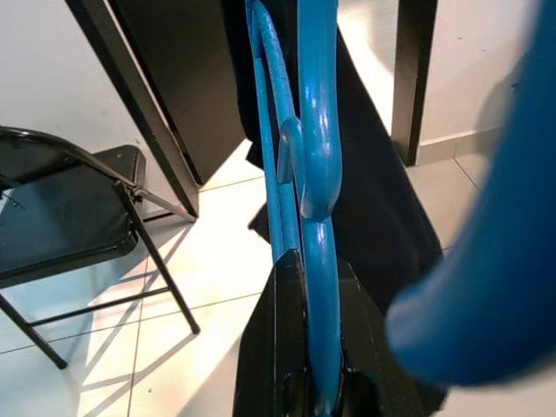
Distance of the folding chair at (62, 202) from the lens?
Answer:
87.4 centimetres
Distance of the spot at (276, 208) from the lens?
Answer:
15.0 centimetres
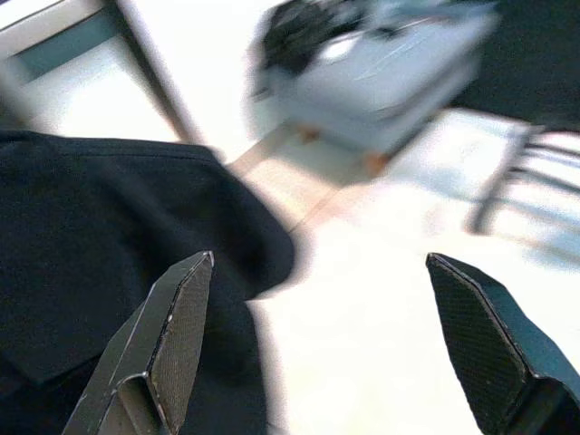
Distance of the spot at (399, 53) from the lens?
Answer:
93.0 centimetres
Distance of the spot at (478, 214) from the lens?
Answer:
94.2 centimetres
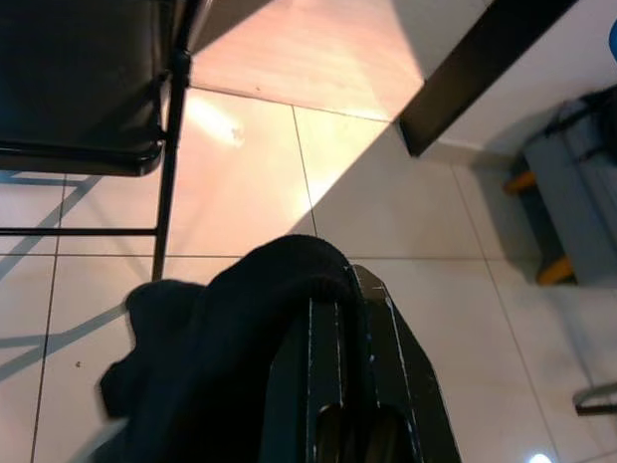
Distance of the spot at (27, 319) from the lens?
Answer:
70.0 centimetres
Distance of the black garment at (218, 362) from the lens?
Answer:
9.2 centimetres
